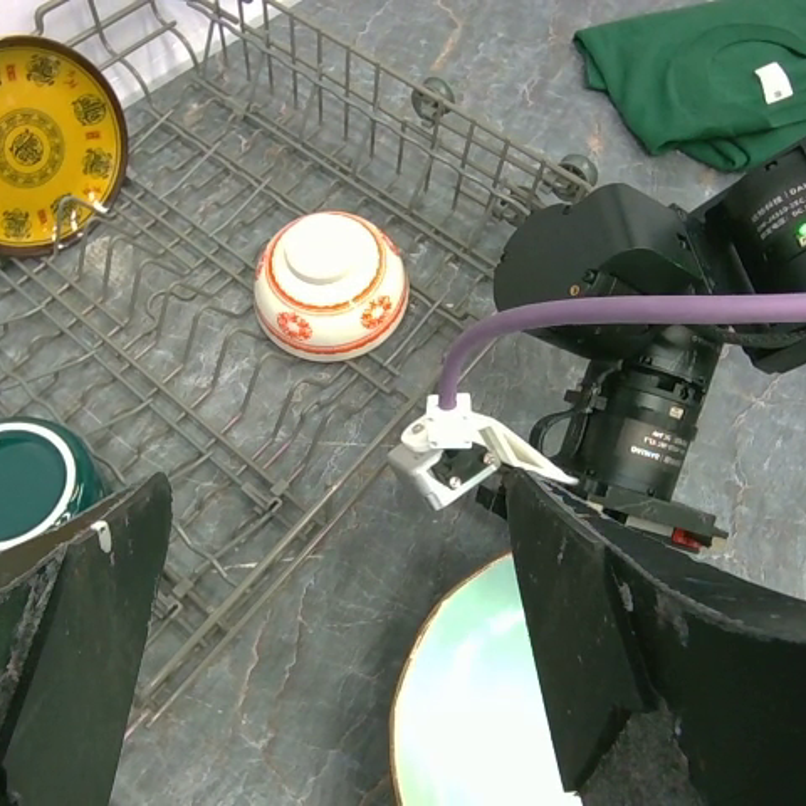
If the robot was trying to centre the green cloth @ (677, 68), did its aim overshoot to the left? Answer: Yes.
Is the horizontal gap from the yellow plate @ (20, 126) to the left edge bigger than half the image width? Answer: No.
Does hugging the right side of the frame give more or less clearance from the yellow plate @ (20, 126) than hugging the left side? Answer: More.
